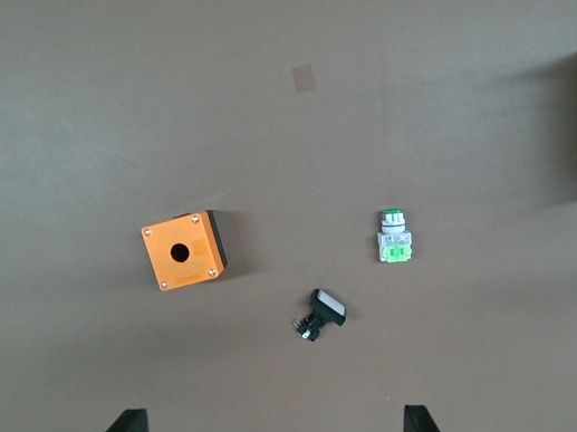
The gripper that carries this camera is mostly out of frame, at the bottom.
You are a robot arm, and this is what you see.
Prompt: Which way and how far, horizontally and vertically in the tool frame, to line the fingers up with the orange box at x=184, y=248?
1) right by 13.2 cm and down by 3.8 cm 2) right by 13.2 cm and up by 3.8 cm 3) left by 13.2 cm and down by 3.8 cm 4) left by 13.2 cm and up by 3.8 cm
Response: 4

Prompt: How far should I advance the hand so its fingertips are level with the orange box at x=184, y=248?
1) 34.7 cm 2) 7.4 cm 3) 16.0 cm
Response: 1

